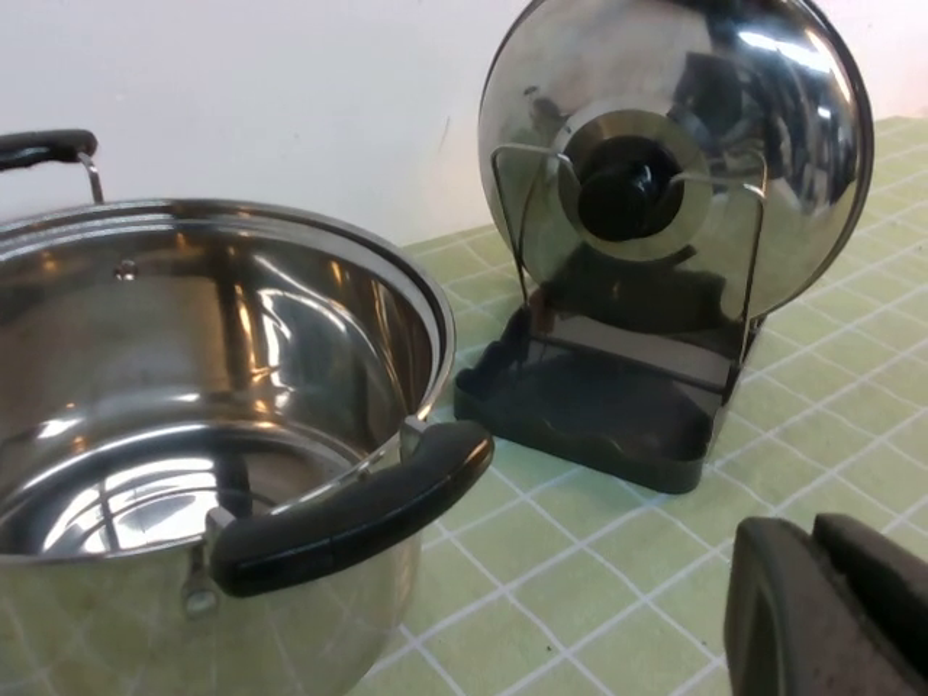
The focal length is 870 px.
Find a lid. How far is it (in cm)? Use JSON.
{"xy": [648, 90], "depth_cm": 45.7}
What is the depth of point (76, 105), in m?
0.49
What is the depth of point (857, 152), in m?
0.45
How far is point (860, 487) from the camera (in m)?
0.49
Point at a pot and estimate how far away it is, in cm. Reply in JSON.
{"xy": [226, 471], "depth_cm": 46.7}
